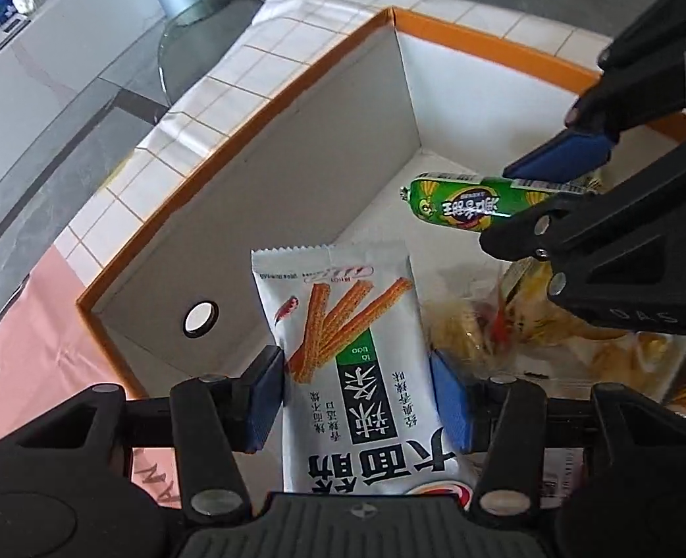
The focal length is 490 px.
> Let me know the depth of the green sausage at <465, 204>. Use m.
About 0.191 m.
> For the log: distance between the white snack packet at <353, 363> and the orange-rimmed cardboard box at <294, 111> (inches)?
About 5.2 in.
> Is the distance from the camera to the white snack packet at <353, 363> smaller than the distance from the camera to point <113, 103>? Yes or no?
Yes.
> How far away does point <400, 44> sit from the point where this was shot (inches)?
About 9.9 in.
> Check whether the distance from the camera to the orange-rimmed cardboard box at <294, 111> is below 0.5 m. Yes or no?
Yes.
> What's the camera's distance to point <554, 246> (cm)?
About 12.9 cm.
